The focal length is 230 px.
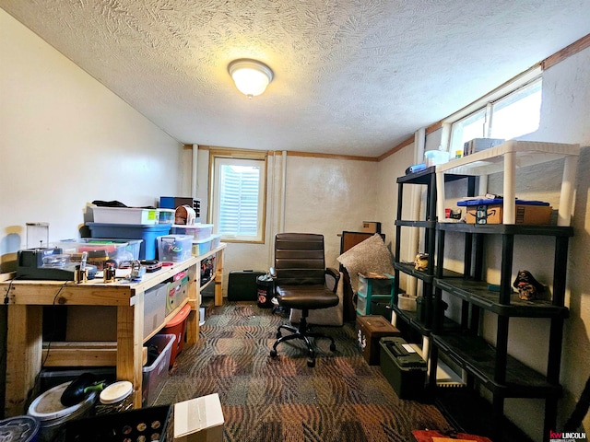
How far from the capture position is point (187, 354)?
2061 mm

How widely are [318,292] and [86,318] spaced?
5.72 feet

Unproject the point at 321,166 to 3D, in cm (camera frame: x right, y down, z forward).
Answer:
(41, -86, 366)

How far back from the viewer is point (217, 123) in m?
2.59

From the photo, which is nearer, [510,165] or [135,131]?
[510,165]

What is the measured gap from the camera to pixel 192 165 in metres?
3.44

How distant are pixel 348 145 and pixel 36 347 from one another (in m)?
3.32

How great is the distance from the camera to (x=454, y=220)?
1.65 metres

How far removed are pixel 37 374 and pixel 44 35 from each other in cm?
192

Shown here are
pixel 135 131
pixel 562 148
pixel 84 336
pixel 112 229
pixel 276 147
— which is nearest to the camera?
pixel 562 148

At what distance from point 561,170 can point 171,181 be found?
3.63 m

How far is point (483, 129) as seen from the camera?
6.21 ft

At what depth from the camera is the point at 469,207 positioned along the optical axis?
1.45m

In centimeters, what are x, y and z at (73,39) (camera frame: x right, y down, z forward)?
(-130, -106, 137)

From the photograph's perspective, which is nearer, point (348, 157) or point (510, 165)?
point (510, 165)

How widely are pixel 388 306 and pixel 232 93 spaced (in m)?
2.59

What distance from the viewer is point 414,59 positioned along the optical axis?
1.42 metres

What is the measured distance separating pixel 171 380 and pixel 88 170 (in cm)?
169

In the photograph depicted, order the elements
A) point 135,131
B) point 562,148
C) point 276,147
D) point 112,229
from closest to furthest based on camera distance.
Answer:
1. point 562,148
2. point 112,229
3. point 135,131
4. point 276,147

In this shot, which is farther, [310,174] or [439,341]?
[310,174]

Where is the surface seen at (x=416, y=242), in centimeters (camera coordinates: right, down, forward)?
(130, 23, 252)

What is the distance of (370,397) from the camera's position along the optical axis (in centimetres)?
167

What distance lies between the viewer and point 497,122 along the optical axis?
1796 millimetres
